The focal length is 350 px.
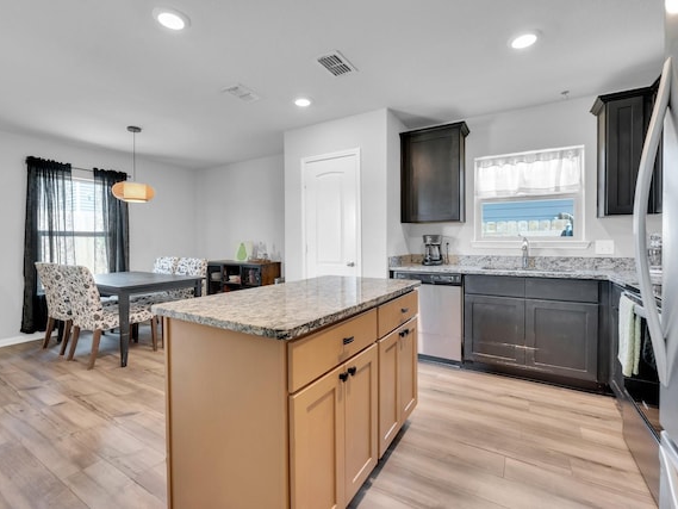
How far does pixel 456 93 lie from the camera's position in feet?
10.2

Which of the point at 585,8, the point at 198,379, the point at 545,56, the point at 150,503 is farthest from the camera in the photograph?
the point at 545,56

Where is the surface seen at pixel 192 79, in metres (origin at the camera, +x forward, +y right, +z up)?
(2.80, -1.19, 1.42)

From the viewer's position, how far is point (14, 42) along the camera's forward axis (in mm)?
2232

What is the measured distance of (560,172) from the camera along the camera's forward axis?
331 centimetres

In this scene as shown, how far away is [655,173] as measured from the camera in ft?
8.55

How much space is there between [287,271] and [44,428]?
2485 millimetres

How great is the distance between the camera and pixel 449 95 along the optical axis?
3.16m

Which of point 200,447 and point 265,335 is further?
point 200,447

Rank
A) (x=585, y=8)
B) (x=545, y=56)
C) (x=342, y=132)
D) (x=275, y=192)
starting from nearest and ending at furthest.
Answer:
(x=585, y=8)
(x=545, y=56)
(x=342, y=132)
(x=275, y=192)

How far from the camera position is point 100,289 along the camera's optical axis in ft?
11.1

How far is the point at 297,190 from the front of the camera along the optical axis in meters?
4.03

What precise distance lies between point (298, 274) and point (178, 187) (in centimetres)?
334

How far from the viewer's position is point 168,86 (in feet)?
9.56

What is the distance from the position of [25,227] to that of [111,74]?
2681mm

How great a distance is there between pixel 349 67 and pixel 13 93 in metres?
2.95

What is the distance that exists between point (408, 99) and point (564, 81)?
4.17 feet

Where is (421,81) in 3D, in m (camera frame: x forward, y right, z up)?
(2.89, 0.68, 1.44)

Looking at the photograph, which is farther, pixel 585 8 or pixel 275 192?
pixel 275 192

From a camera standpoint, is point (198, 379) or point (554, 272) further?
point (554, 272)

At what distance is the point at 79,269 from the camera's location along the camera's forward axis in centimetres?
308

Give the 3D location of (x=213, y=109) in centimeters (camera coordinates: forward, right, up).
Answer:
(345, -125, 146)

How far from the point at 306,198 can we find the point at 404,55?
1.87m
